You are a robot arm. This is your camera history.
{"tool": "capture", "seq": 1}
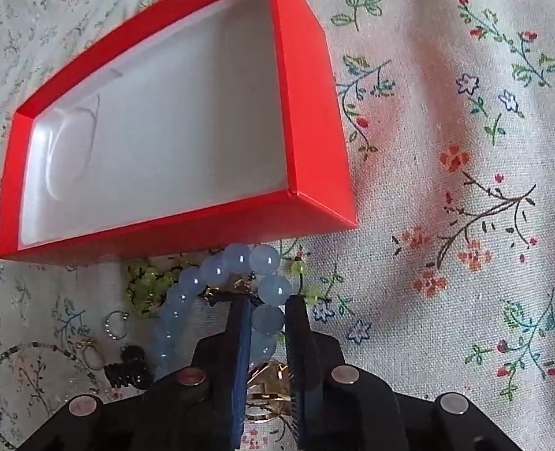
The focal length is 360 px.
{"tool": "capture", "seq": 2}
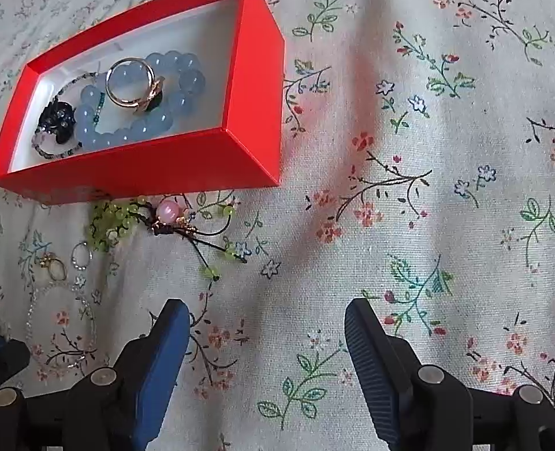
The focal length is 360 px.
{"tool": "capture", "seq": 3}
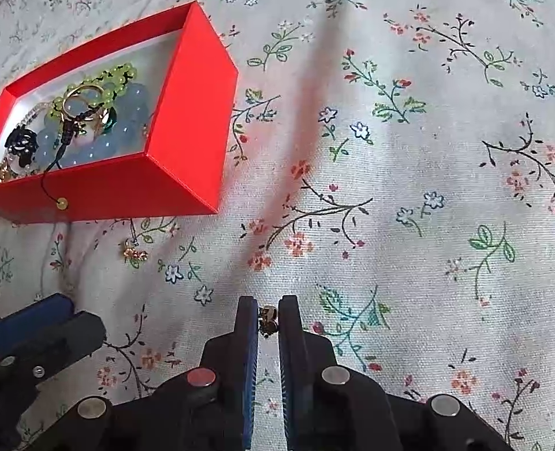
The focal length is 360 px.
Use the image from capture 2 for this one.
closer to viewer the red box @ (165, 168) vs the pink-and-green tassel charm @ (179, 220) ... red box
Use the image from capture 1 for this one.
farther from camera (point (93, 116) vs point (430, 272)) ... point (93, 116)
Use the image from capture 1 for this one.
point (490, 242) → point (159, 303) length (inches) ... 5.9
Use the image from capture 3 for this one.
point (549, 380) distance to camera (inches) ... 4.0
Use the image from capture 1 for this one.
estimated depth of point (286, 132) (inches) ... 3.2
